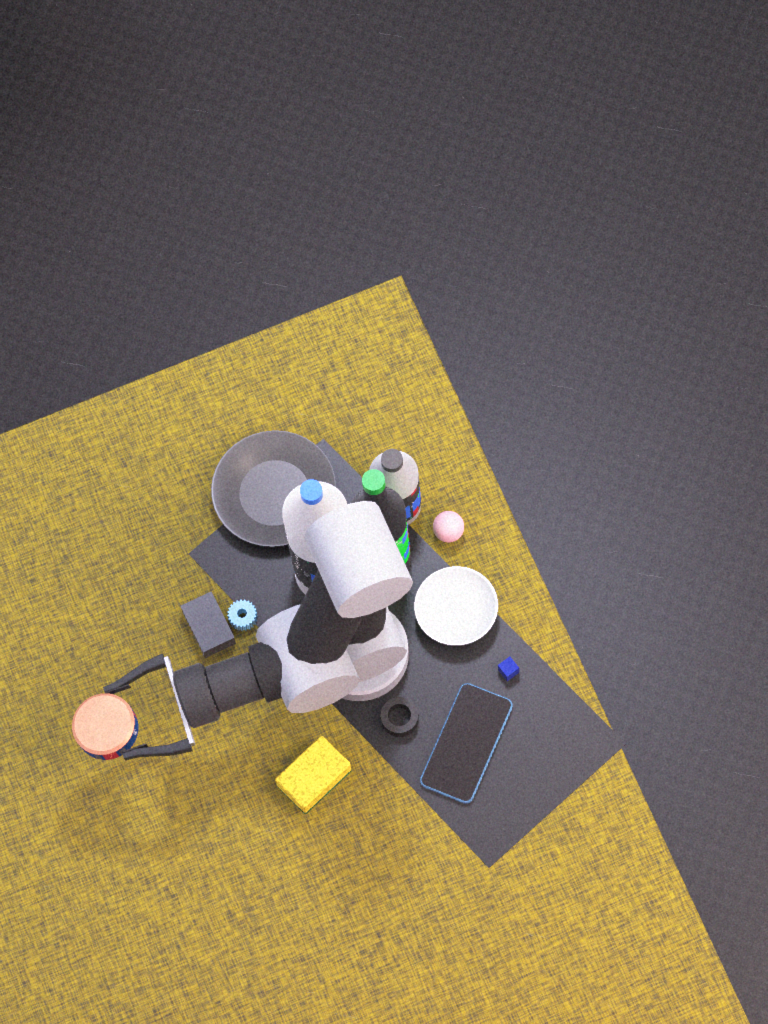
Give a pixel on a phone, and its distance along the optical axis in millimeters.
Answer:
[466, 743], 4194 millimeters

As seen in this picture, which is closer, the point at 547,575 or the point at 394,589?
the point at 394,589

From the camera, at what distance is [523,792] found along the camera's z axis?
417.3 centimetres

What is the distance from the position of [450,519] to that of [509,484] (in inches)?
29.67

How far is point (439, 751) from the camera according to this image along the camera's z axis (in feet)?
13.752

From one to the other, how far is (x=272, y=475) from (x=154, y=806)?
508mm

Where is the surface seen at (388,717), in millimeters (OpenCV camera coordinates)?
(6, 283, 4221)

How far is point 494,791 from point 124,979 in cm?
56.0

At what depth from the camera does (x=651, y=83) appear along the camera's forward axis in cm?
527.9

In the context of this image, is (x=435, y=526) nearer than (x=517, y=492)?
Yes

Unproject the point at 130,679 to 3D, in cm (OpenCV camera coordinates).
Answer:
(-34.0, 22.5, 411.2)

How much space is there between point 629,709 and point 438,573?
72.1 centimetres

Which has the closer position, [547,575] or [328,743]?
[328,743]

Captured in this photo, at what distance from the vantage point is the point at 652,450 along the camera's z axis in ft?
16.506

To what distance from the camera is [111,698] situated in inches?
161.18

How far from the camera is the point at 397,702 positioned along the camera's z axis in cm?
420.9

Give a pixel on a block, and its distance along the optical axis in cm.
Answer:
[508, 668], 421.7 cm

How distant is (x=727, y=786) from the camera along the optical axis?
15.807 ft

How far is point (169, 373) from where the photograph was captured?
4427 mm
